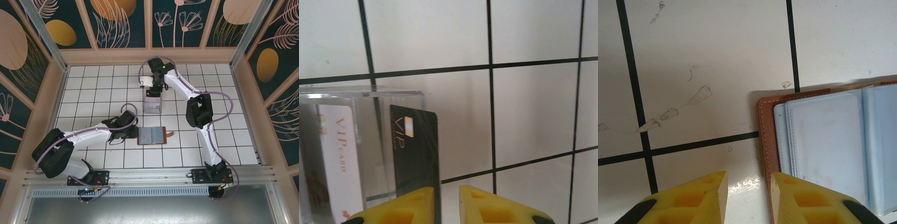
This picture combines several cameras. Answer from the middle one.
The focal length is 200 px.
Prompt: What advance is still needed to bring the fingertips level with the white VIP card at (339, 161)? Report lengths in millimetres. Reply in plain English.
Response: The fingertips would draw even with the white VIP card at (339, 161) after a forward move of 21 mm.

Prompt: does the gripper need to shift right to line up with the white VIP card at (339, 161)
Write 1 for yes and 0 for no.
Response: 0

